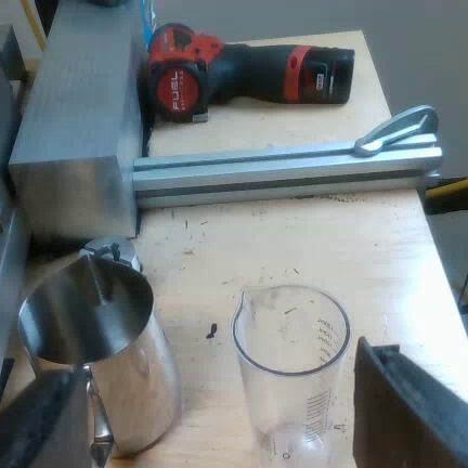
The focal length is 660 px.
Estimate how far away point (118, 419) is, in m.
0.360
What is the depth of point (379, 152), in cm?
52.3
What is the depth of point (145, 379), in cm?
35.3
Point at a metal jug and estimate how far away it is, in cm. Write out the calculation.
Location: (87, 320)
Opposite edges: (59, 270), (155, 439)
Size in pixels = √((155 - 59)² + (439 - 270)²) = 194 px
Real size ≈ 11.2 cm
Depth = focal length · real size / size in pixels = 660 · 11.2 / 194 = 38.1 cm
